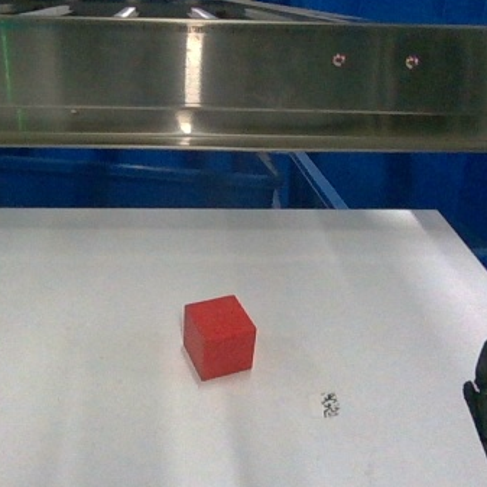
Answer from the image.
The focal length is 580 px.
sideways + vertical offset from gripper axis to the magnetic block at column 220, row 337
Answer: Right by 0.5 in, down by 6.6 in
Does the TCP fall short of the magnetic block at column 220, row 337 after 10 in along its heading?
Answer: No
